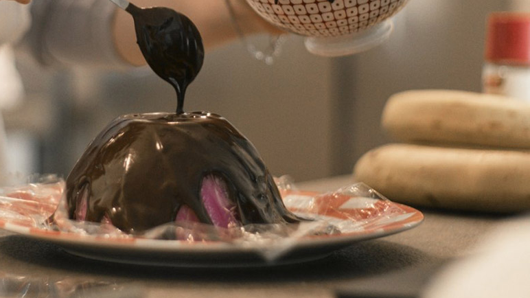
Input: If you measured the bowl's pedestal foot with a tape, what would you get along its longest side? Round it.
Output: 0.06 meters
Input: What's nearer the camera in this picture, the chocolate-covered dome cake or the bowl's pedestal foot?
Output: the chocolate-covered dome cake
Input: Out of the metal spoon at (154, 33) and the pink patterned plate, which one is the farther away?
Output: the metal spoon
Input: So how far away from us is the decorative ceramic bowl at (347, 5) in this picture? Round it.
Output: 0.73 meters
